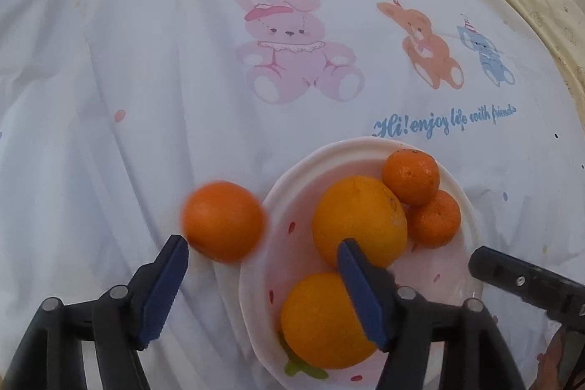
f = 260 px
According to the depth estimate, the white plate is 14.5 centimeters from the camera.
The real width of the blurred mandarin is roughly 4.6 centimeters.
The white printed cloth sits 17.7 centimeters from the camera.
